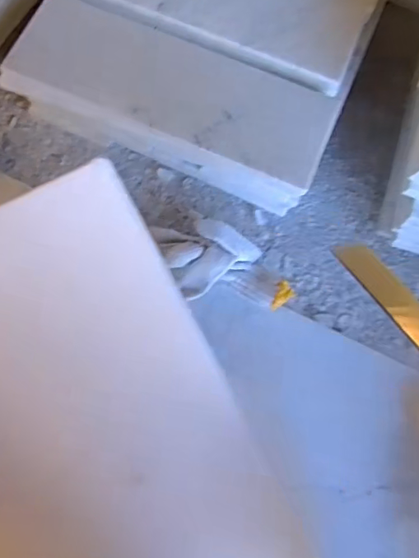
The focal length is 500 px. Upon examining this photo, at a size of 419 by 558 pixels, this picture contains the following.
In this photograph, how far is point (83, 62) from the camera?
45.3 cm

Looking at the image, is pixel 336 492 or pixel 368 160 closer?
pixel 336 492

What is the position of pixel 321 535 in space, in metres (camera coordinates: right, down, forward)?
(0.098, 0.227, 0.495)

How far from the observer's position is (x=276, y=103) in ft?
1.521

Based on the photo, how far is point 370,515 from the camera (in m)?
0.492

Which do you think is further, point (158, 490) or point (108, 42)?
point (108, 42)

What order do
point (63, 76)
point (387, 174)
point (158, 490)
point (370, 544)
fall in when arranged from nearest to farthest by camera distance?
1. point (158, 490)
2. point (63, 76)
3. point (370, 544)
4. point (387, 174)

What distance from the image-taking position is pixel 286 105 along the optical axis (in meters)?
0.464

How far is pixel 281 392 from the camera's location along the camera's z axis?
1.677ft

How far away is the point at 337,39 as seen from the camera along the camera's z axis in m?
0.491

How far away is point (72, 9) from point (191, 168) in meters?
0.201

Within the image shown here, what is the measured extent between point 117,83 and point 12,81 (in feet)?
0.321

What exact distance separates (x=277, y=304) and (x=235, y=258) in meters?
0.061

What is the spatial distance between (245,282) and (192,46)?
0.239 m

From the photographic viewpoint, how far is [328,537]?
0.495m

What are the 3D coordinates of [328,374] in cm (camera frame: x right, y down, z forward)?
(11.2, 8.8, 50.6)

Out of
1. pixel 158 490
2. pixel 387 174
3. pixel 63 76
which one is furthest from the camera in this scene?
pixel 387 174

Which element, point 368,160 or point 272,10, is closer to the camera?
point 272,10

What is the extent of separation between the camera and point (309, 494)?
0.501 metres

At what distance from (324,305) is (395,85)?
30.1 cm

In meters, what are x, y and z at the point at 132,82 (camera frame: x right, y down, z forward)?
(-0.074, -0.187, 0.455)

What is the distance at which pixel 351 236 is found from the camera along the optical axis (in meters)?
0.567

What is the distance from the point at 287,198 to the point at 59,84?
0.800 ft
